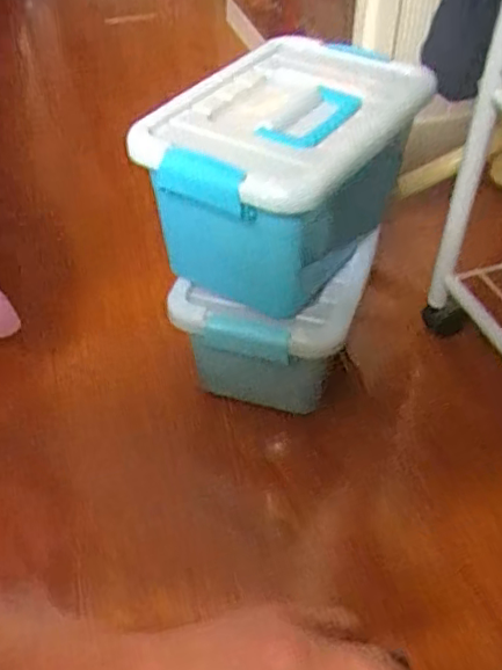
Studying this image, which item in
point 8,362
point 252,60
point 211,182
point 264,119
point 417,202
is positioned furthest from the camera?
point 417,202

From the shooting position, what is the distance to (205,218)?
0.609 m

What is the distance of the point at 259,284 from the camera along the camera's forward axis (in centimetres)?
68.3

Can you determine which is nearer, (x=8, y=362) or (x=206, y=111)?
(x=206, y=111)

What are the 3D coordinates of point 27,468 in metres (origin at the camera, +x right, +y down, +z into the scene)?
(-0.273, 0.163, 0.801)

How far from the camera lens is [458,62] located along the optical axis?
713mm

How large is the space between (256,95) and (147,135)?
0.136 m

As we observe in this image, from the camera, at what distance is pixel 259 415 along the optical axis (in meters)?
0.845

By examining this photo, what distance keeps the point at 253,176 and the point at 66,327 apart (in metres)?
0.395

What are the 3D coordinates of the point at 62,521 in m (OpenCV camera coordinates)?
(-0.233, 0.229, 0.809)

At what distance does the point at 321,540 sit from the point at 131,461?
0.260m

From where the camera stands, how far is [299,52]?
723 millimetres

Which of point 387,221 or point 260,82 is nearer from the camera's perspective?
point 260,82

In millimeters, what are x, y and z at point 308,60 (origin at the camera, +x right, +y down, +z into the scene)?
(60, -287, 715)

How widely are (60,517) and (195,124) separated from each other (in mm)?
493

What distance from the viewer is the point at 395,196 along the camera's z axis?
36.51 inches

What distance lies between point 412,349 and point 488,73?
0.529 meters

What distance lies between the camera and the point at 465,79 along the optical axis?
724 millimetres

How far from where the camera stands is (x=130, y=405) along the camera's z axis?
2.728ft

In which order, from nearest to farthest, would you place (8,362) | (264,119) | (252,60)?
(264,119), (252,60), (8,362)

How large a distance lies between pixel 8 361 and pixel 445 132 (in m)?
0.730

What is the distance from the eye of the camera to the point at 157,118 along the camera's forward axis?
24.64 inches

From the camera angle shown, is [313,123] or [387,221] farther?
[387,221]
